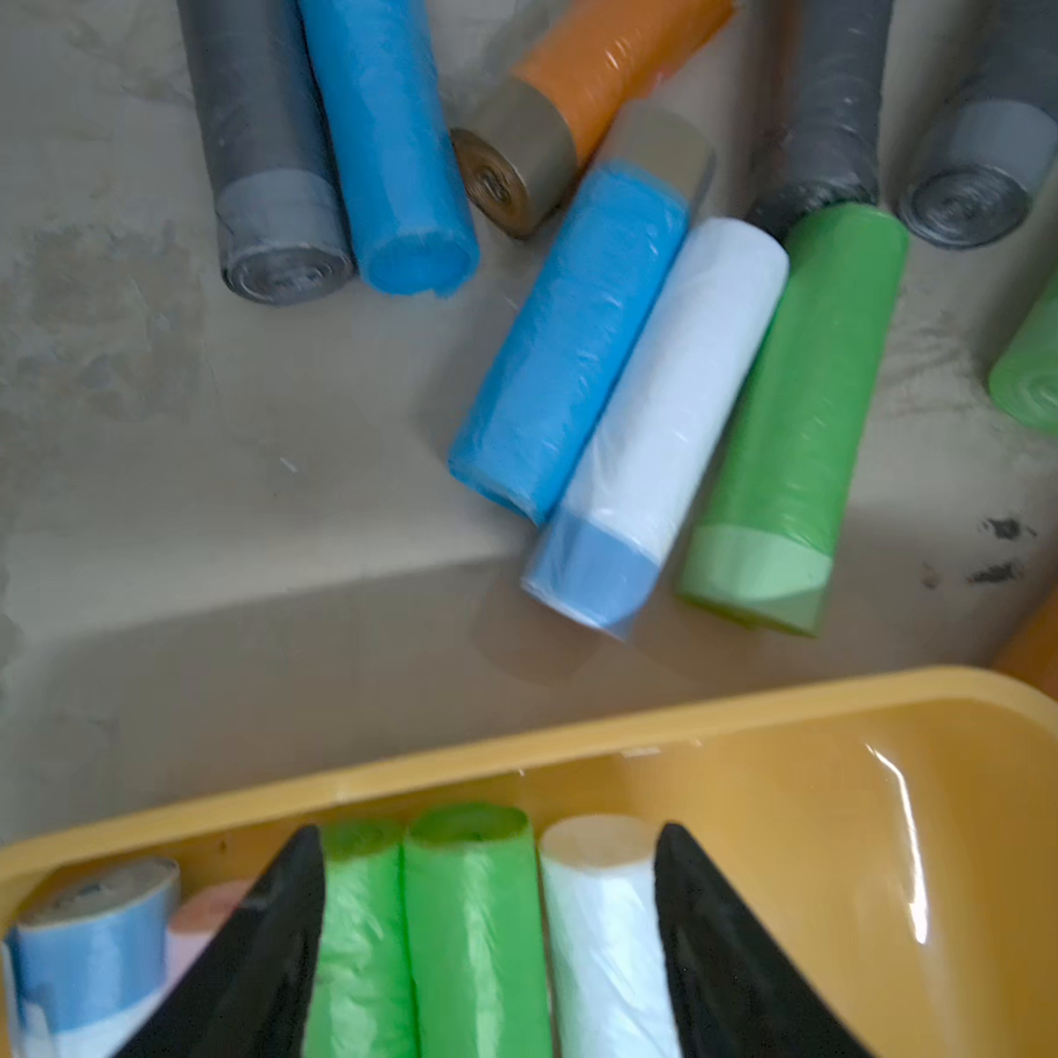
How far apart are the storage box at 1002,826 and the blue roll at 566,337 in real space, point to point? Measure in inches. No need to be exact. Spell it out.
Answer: Nine inches.
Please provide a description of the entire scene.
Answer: Rolls of thin plastic in dark grey, blue, orange, white and green lie on a worn, stained grey surface in the upper part of the view. Below them, a yellow container holds further rolls, including green and white ones, and its right side is largely empty. Two dark gripper fingers extend into view from the bottom edge.
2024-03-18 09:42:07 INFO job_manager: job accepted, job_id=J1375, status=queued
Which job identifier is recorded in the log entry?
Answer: J1375
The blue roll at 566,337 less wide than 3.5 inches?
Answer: Yes.
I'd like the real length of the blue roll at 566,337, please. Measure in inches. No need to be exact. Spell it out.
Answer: Six inches.
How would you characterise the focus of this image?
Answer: The image is somewhat soft, and the gripper fingers are noticeably blurred.
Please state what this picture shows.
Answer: The picture shows rolls of thin plastic in several colours, some lying on a grey surface and others standing in a yellow container, with two dark gripper fingers at the bottom edge.
